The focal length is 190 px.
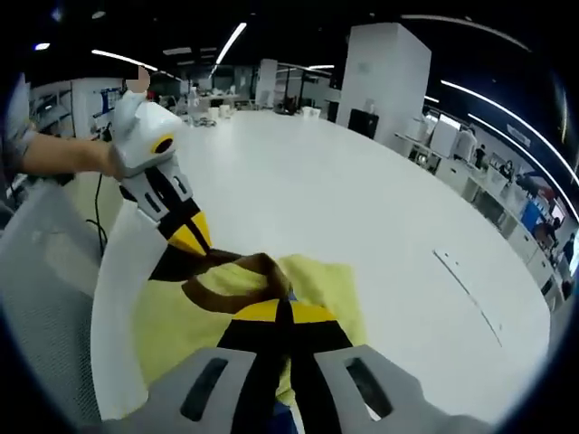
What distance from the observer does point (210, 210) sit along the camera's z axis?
32.1 cm

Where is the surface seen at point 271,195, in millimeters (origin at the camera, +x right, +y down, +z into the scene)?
(-28, -44, 380)

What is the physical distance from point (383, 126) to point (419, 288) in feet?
8.938

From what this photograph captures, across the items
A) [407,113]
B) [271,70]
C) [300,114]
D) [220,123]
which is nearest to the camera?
[220,123]

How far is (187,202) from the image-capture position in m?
0.212

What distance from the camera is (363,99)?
2.370 m

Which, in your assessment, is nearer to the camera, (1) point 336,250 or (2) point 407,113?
(1) point 336,250

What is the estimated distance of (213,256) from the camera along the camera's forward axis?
0.732ft

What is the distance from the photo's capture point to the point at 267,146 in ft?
2.063

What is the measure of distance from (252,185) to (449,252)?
46.1 centimetres

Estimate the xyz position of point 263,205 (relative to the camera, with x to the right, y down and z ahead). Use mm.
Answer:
(-41, -22, 350)

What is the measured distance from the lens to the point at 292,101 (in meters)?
5.594

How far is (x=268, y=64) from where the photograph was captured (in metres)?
5.021

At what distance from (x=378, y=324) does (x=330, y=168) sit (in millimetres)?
447

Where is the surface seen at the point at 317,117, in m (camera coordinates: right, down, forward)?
(0.268, -0.847, 1.437)

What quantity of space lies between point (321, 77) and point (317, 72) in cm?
22.4

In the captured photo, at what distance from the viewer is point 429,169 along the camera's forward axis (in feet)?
11.347

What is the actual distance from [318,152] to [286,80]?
6.600 meters

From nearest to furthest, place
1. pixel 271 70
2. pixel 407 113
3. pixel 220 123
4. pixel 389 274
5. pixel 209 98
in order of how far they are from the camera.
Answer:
1. pixel 389 274
2. pixel 220 123
3. pixel 407 113
4. pixel 209 98
5. pixel 271 70

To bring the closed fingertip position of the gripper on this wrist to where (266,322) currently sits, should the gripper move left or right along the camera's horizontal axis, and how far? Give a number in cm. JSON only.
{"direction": "left", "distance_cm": 2.0}

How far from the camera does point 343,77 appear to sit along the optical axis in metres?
2.584

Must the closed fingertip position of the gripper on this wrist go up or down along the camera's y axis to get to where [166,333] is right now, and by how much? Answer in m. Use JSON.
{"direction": "down", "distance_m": 0.056}

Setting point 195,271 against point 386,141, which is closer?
point 195,271

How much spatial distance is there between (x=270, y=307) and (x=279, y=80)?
7215 millimetres

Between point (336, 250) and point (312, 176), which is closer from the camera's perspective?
point (336, 250)

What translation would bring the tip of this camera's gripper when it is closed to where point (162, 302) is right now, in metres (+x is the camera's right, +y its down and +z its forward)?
(-0.142, 0.034, 0.030)

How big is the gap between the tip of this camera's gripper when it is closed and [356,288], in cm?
13.3
